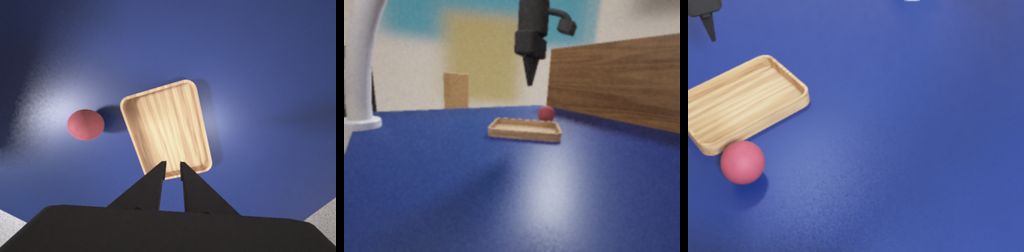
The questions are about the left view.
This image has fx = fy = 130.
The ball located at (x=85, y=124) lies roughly 6.4 inches from the fingertips.
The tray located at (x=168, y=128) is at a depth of 9.8 inches.
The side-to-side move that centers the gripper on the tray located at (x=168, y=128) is 0.5 inches to the left.
